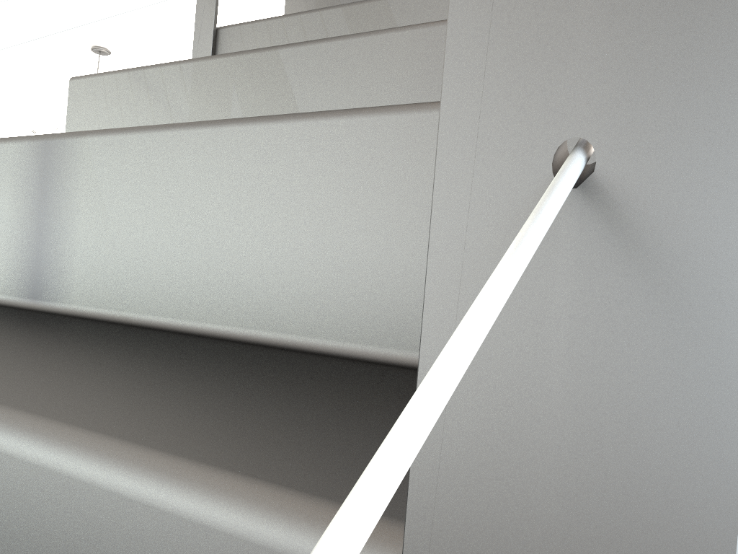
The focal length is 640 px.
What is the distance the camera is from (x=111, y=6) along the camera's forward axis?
96.1 inches

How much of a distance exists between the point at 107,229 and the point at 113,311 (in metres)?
0.07

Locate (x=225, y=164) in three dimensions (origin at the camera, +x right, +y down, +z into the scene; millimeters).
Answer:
(-107, -96, 478)

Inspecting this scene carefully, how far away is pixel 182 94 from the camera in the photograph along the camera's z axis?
0.85 meters

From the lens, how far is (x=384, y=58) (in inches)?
27.4

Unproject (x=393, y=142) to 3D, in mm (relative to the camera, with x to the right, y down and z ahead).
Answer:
(15, -96, 406)

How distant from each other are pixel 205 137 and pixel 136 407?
322 millimetres

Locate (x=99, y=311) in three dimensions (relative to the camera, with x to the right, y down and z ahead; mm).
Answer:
(-230, 16, 545)

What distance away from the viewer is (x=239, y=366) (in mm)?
332

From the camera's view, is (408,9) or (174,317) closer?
(174,317)

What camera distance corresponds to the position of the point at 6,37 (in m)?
2.89

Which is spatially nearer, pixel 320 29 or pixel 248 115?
pixel 248 115

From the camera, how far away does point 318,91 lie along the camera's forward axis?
2.43ft

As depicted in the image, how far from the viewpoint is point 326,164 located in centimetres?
43

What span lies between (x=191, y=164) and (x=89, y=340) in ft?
0.56

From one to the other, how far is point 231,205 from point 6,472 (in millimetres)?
312

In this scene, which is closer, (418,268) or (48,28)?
(418,268)

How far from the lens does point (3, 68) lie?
3.36 metres

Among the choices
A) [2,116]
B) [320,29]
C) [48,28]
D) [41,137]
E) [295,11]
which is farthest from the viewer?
[2,116]

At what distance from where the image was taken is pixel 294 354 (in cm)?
41

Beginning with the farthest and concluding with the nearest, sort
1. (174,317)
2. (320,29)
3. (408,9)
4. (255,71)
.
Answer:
(320,29) → (408,9) → (255,71) → (174,317)

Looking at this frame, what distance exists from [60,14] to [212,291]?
2614mm

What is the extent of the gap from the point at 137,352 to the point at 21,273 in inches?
12.8
